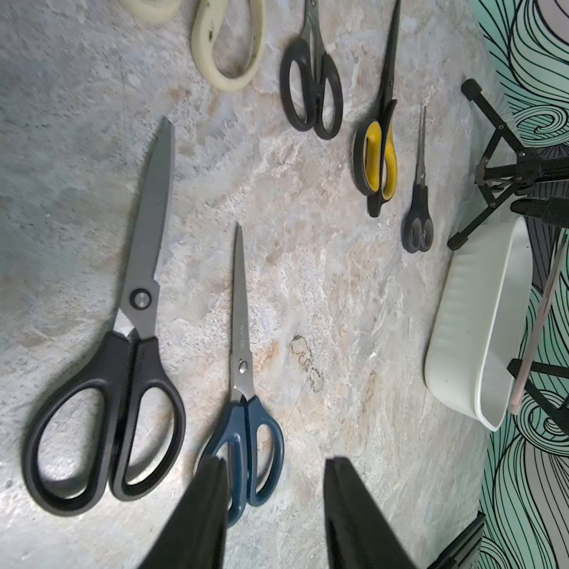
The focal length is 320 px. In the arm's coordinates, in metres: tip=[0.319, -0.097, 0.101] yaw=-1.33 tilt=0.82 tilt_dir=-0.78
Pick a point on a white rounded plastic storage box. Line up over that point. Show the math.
White rounded plastic storage box: at (478, 331)
Where the gripper would land: (158, 391)
Error right in the picture ~ 0.349 m
Error up in the picture ~ -0.012 m (measured in the arm's xy plane; from this camera angle, the point appears above the landing spot)
Picture right, in the arm's axes = (cos(yaw), sin(yaw)) = (cos(-1.33), sin(-1.33)) = (0.238, -0.971)
Picture up, in the arm's axes = (-sin(yaw), cos(yaw)) = (0.971, 0.238)
Move = error right * picture right + error up * picture up = 0.349 * (0.238, -0.971) + (-0.012) * (0.971, 0.238) = (0.071, -0.342) m
Target = tip + move = (0.319, -0.097) + (0.071, -0.342) = (0.390, -0.439) m
Distance to move = sqrt(0.071**2 + (-0.342)**2) = 0.349 m
Lined up already (within 0.02 m)? 0.349 >= 0.02, so no
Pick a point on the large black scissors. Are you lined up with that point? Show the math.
Large black scissors: at (124, 371)
Where the gripper would land: (158, 391)
Error right in the picture ~ -0.015 m
Error up in the picture ~ 0.013 m
Picture right, in the arm's axes = (cos(yaw), sin(yaw)) = (cos(-1.33), sin(-1.33)) = (0.238, -0.971)
Picture up, in the arm's axes = (-sin(yaw), cos(yaw)) = (0.971, 0.238)
Move = error right * picture right + error up * picture up = -0.015 * (0.238, -0.971) + 0.013 * (0.971, 0.238) = (0.009, 0.018) m
Target = tip + move = (0.319, -0.097) + (0.009, 0.018) = (0.328, -0.079) m
Distance to move = sqrt(0.009**2 + 0.018**2) = 0.02012 m
Lined up (within 0.02 m)? 0.02012 >= 0.02, so no
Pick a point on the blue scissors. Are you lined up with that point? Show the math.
Blue scissors: at (245, 414)
Where the gripper would land: (158, 391)
Error right in the picture ~ 0.056 m
Error up in the picture ~ -0.029 m
Picture right, in the arm's axes = (cos(yaw), sin(yaw)) = (cos(-1.33), sin(-1.33)) = (0.238, -0.971)
Picture up, in the arm's axes = (-sin(yaw), cos(yaw)) = (0.971, 0.238)
Move = error right * picture right + error up * picture up = 0.056 * (0.238, -0.971) + (-0.029) * (0.971, 0.238) = (-0.015, -0.061) m
Target = tip + move = (0.319, -0.097) + (-0.015, -0.061) = (0.304, -0.158) m
Distance to move = sqrt((-0.015)**2 + (-0.061)**2) = 0.063 m
Lined up (within 0.02 m)? 0.063 >= 0.02, so no
